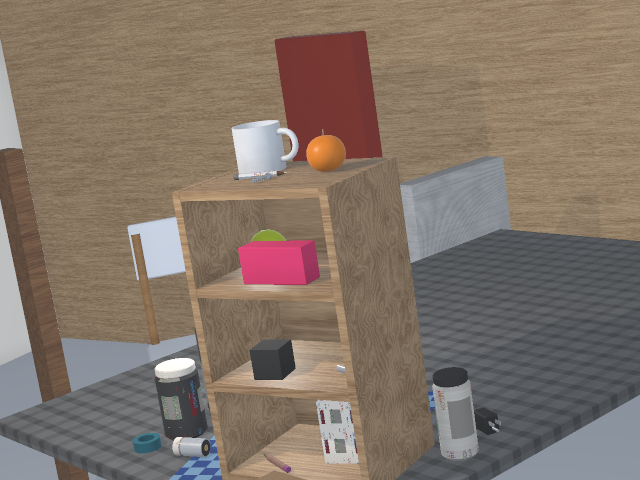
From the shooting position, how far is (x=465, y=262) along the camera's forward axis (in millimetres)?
3266

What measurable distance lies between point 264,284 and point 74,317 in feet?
13.07

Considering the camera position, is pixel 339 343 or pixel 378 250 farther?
pixel 339 343

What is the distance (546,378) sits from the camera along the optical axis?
92.23 inches

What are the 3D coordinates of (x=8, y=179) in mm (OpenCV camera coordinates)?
(-870, -169, 3445)

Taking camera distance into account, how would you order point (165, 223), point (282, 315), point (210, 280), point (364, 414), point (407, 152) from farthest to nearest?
point (407, 152) > point (165, 223) > point (282, 315) > point (210, 280) > point (364, 414)

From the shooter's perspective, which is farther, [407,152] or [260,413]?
[407,152]

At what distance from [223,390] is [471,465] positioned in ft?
1.39

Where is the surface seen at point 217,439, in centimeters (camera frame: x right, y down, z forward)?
(-17.2, 33.5, 207.4)

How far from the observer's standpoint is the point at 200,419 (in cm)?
230.7

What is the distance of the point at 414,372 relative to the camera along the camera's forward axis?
205.0 centimetres

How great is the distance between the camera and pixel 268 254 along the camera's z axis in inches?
76.94

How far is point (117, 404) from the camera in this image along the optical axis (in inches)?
100.81

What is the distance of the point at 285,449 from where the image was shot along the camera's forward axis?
214.7 centimetres

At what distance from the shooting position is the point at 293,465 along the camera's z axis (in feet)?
6.80

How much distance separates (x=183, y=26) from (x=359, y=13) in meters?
0.84

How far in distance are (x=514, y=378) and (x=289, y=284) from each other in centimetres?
62.5
